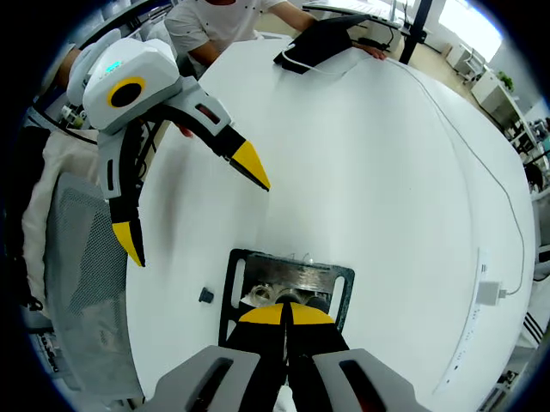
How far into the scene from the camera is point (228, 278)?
18.6 cm

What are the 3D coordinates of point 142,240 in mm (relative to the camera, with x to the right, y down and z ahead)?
(-135, 22, 135)

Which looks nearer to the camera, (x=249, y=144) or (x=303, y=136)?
(x=249, y=144)

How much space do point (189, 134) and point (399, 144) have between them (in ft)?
0.92

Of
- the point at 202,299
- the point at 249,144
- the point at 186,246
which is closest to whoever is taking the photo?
the point at 249,144

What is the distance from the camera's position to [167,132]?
244mm

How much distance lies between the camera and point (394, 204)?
0.19m

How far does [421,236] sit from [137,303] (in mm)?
412

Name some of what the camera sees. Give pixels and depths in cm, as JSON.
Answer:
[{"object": "vise", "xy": [234, 293], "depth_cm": 18.4}, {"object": "stopper", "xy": [207, 296], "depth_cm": 17.8}, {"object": "table", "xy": [369, 154], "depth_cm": 20.9}]

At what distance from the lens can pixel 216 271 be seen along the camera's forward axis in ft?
0.63

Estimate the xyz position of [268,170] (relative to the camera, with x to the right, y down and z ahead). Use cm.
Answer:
(-1.7, -5.6, 21.2)

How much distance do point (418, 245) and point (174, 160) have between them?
1.165 feet

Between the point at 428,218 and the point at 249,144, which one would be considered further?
the point at 428,218

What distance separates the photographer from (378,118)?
222 mm

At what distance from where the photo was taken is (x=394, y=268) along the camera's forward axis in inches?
6.99

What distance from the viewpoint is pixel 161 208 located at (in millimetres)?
214

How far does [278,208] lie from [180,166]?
15.6 centimetres

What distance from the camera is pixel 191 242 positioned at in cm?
20.0
